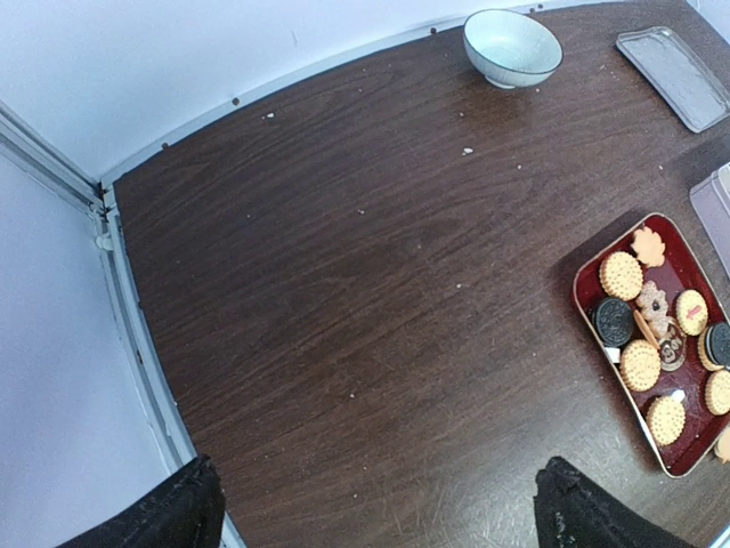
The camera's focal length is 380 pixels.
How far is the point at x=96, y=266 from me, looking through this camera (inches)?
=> approximately 14.1 inches
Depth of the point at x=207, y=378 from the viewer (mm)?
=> approximately 313 millimeters
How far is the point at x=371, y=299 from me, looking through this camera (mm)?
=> approximately 329 millimeters
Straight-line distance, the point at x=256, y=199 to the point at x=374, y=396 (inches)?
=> approximately 8.5 inches
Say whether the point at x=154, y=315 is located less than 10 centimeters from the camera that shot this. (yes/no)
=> no
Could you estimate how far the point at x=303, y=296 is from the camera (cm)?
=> approximately 33.1 centimeters
